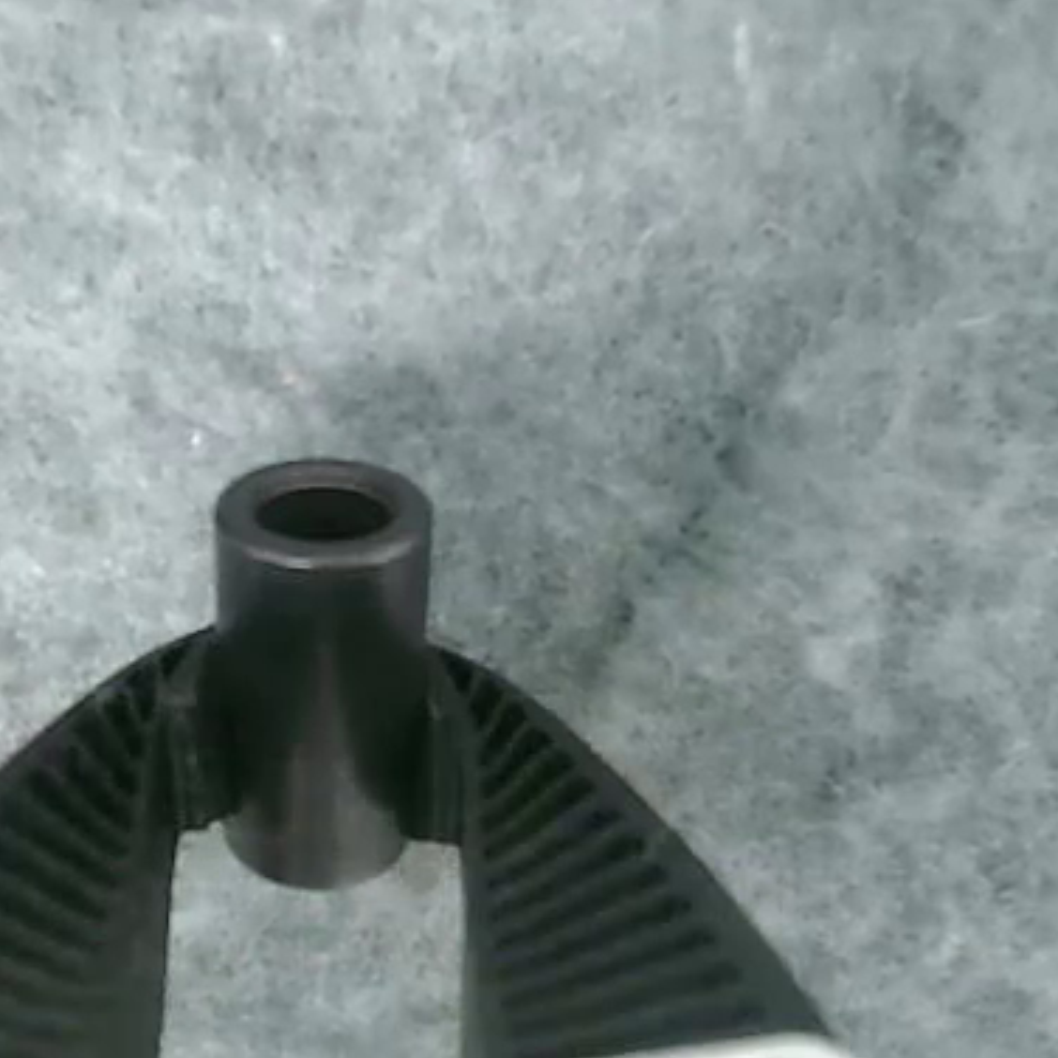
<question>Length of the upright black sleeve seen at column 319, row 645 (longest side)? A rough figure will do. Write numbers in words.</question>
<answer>Four centimetres</answer>
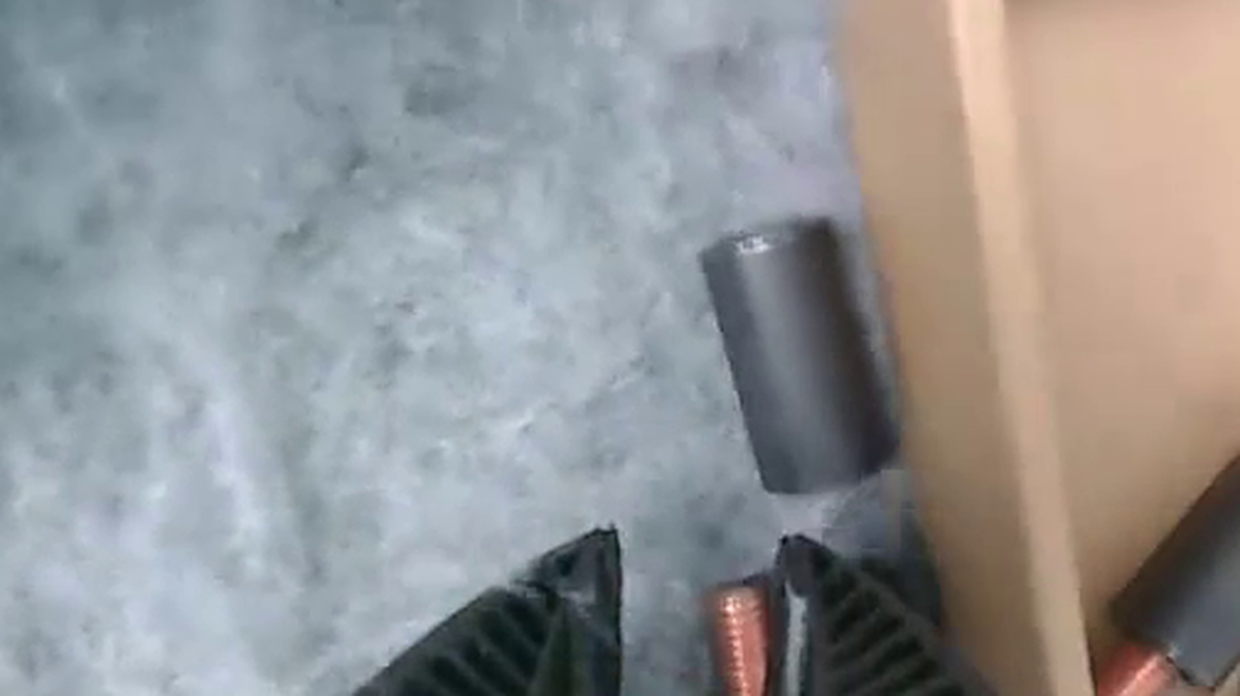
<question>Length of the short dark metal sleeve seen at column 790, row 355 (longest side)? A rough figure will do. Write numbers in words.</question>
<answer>Four centimetres</answer>
